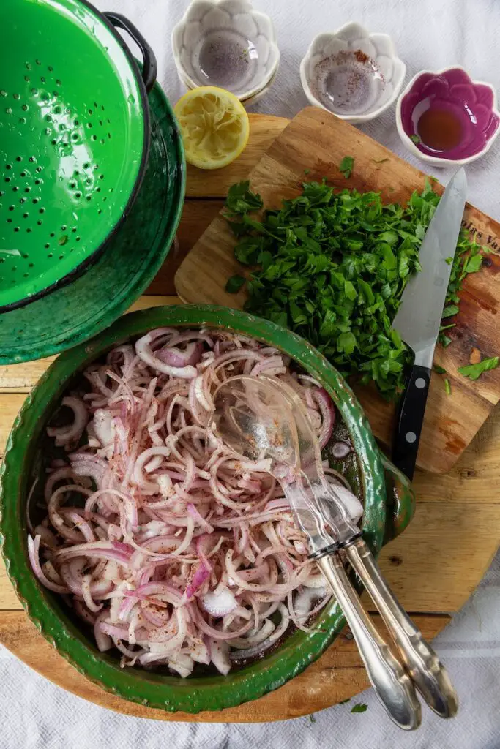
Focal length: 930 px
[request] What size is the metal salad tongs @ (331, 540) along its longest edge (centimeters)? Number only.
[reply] 25.9
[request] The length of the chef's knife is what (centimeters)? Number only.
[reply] 23.3
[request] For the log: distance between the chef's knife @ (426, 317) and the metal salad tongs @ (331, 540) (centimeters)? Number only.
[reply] 19.5
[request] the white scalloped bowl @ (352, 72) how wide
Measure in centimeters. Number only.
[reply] 8.2
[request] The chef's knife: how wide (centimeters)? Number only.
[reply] 3.3
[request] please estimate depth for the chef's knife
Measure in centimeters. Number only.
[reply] 70.1
